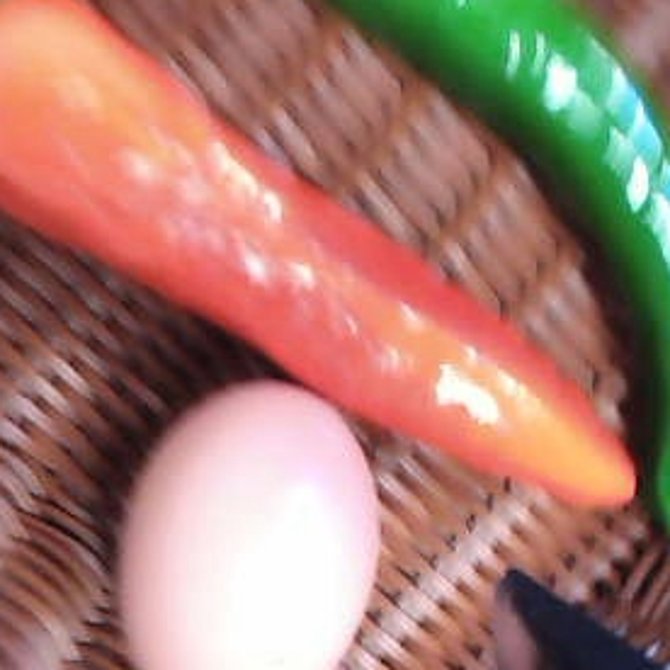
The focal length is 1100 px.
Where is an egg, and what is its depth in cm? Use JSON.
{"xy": [251, 523], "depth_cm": 17.8}
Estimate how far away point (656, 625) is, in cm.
20.8
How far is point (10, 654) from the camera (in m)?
0.183
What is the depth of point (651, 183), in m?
0.194
